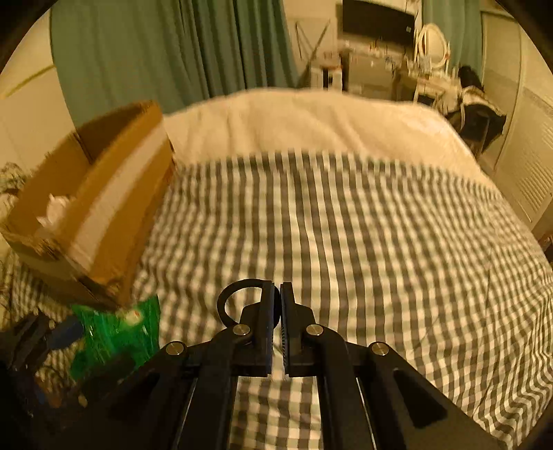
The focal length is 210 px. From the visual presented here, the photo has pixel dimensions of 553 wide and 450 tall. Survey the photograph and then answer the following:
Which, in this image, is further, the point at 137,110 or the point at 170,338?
the point at 137,110

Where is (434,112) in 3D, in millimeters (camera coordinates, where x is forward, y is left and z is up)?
(406, -447, 339)

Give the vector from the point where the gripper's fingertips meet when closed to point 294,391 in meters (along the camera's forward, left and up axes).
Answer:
(0.018, -0.015, -0.102)

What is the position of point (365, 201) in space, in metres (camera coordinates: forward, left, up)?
(0.253, -0.113, 0.039)

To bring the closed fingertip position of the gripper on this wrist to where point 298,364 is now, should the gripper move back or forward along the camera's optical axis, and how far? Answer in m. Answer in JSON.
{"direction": "back", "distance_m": 0.066}

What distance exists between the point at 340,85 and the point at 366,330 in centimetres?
181.3

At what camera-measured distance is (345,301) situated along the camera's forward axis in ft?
0.641

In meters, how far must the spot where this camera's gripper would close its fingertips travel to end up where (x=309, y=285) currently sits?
0.084

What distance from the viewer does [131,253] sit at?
218 mm

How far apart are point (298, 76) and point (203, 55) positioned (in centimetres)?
102.9

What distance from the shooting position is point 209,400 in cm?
4.3

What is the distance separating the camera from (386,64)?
1.189 metres

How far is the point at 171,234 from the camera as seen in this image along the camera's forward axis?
27.3 cm

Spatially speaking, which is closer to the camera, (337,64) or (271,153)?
(271,153)

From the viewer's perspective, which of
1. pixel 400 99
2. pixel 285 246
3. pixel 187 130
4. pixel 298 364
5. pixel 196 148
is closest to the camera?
pixel 298 364

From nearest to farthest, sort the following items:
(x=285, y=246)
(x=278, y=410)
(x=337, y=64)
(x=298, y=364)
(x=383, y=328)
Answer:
(x=298, y=364), (x=278, y=410), (x=383, y=328), (x=285, y=246), (x=337, y=64)

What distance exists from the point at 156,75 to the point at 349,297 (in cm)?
181.3

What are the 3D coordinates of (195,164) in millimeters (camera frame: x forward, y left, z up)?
(331, 138, 115)

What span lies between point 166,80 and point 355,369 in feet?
6.356

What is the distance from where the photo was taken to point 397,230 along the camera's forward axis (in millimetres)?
229

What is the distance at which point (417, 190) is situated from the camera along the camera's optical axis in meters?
0.256

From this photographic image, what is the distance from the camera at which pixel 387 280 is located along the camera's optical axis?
19.7 centimetres

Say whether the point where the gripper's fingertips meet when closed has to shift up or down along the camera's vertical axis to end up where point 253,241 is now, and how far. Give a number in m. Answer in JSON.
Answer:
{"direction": "up", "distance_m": 0.026}

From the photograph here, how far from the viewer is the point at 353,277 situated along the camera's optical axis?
0.208 m

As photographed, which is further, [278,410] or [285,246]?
[285,246]

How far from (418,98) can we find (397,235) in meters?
1.932
